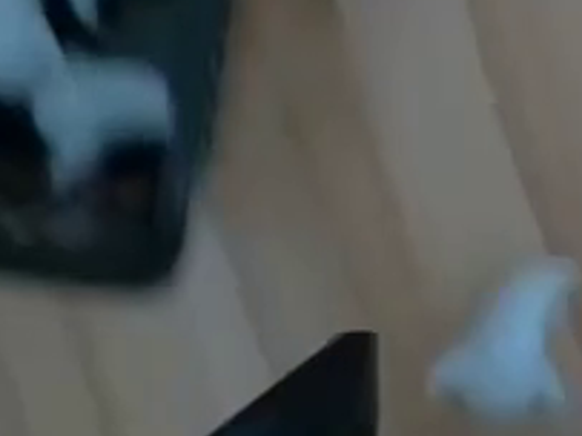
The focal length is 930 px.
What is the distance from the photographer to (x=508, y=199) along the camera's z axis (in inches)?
6.74

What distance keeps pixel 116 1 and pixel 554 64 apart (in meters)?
0.081

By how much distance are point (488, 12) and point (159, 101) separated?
62 millimetres

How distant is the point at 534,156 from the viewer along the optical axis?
0.170 m

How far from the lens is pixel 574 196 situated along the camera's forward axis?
0.553 ft

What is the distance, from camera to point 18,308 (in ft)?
0.633

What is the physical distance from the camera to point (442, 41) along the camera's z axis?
172 mm

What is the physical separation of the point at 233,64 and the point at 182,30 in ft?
0.041

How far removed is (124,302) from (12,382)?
0.028 metres

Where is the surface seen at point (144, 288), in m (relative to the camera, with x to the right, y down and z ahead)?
(-0.020, 0.010, 0.134)

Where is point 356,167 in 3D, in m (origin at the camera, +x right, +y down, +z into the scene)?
(0.013, -0.010, 0.177)

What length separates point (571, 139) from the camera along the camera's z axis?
16.8 centimetres

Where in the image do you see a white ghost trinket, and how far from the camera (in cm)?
(503, 348), 17.3 cm

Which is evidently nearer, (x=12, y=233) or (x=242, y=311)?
(x=12, y=233)

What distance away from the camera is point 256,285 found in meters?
0.182

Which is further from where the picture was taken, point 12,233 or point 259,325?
point 259,325

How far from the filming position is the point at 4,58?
175 millimetres
